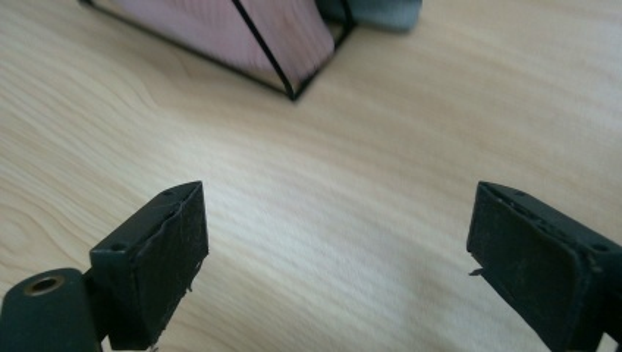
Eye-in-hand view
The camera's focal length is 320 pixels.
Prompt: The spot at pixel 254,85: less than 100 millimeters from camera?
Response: No.

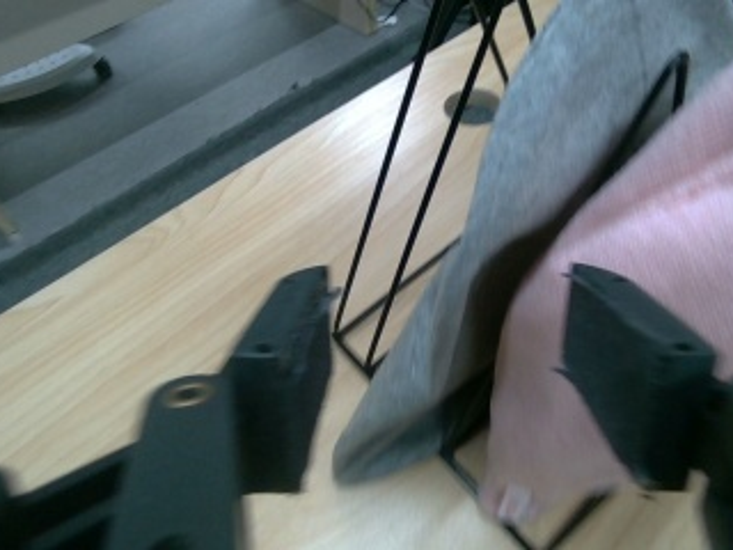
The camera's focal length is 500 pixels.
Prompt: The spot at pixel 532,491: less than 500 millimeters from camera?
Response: Yes.

